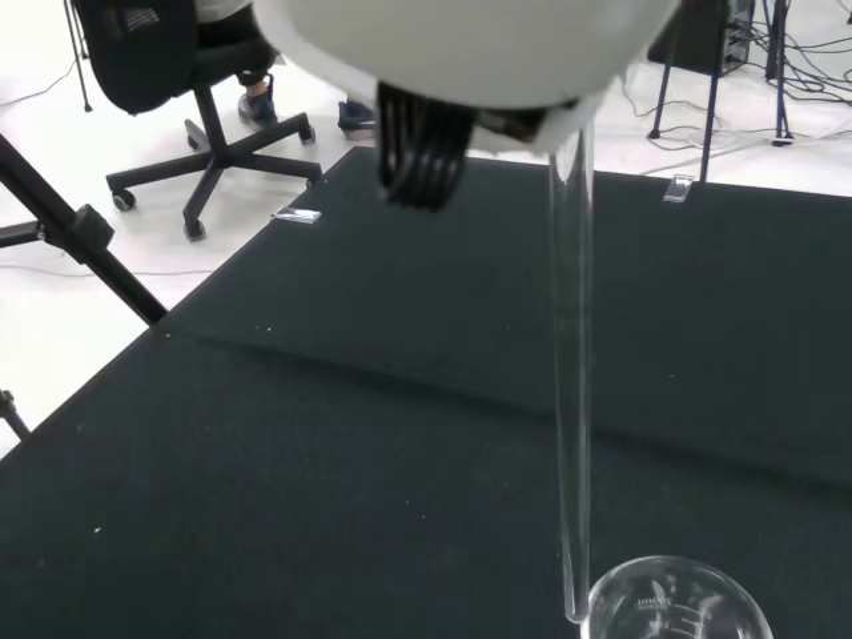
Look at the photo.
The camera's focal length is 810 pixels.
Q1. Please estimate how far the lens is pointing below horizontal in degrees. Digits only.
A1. 37

